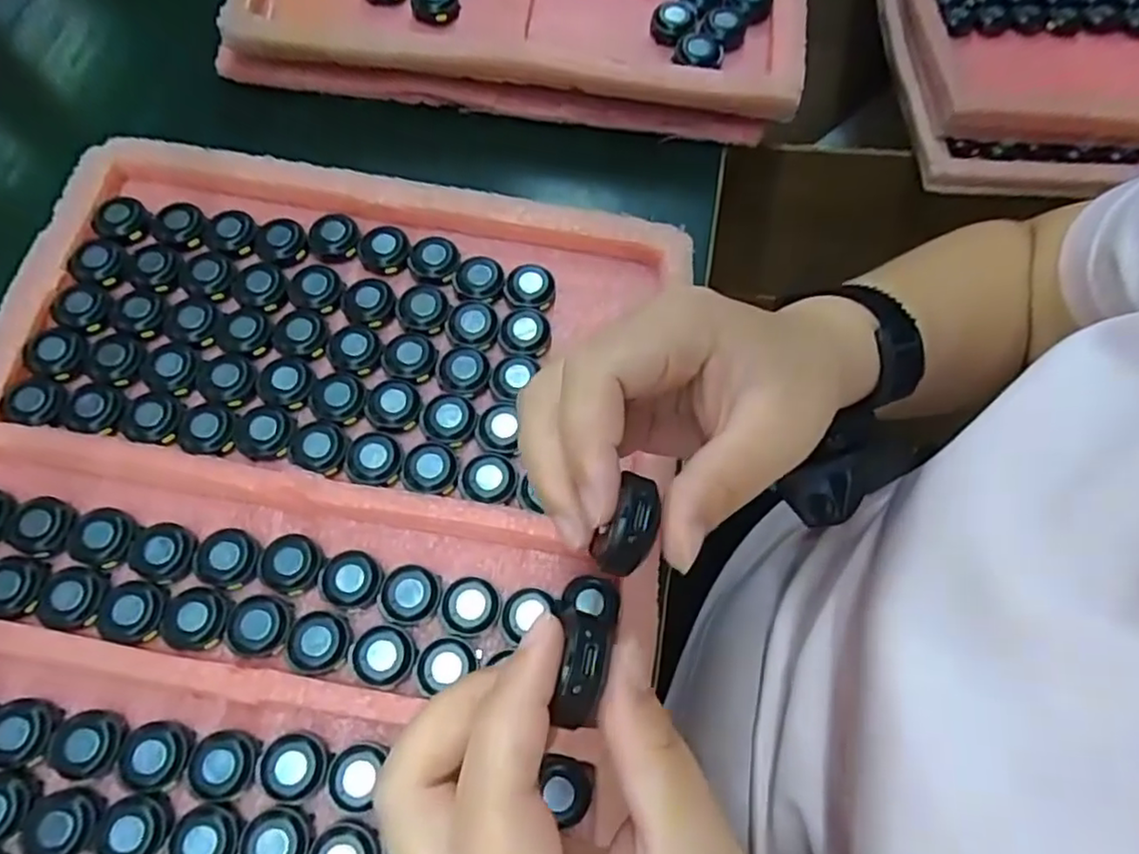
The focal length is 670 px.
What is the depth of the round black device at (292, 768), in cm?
30.6
